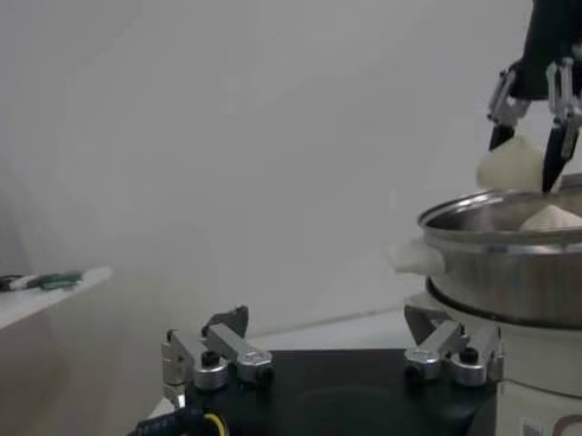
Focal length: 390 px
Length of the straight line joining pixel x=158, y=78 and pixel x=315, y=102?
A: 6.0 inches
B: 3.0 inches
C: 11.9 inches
C
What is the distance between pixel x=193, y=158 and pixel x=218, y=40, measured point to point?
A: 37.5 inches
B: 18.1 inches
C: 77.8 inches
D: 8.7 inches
D
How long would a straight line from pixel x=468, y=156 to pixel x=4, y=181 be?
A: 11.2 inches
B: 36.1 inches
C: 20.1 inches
B
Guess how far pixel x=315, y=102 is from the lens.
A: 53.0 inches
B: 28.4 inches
B
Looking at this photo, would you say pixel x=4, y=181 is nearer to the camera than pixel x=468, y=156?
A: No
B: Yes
A
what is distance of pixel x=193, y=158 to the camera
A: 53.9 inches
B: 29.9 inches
B
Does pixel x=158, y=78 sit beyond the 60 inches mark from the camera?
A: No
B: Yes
A
